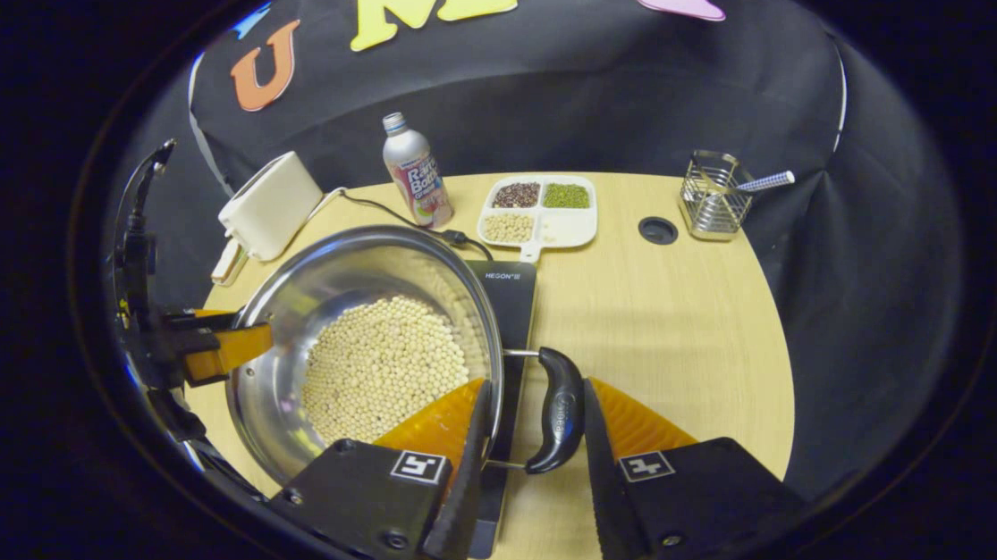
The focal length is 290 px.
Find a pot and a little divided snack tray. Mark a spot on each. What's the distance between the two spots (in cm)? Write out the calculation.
Pot: pixel (375, 263), depth ≈ 22.6 cm
Little divided snack tray: pixel (561, 224), depth ≈ 36.5 cm
Gap in the image plane ≈ 18.5 cm
Depth gap = 36.5 - 22.6 = 13.9 cm
Straight-line distance = √(gap in the image plane² + depth gap²) = √(18.5² + 13.9²) = 23.1 cm
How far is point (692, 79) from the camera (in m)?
0.34
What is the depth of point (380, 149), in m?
0.57
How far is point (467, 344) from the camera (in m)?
0.20
